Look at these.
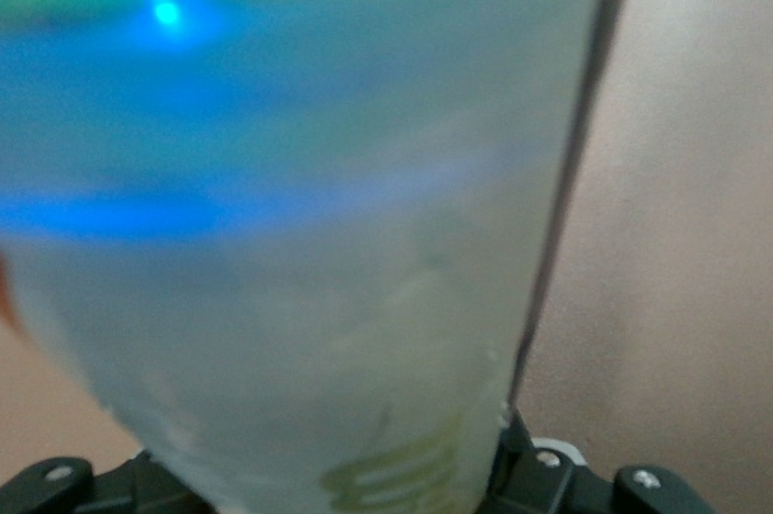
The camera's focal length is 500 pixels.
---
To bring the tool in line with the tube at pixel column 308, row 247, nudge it left.
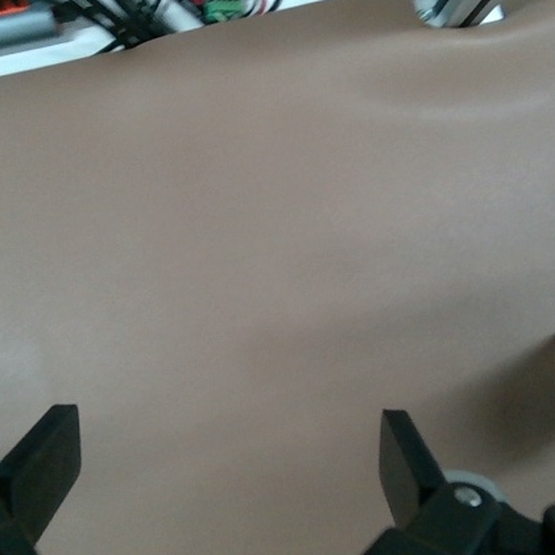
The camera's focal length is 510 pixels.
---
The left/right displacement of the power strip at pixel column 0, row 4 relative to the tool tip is 0.207 meters to the left.
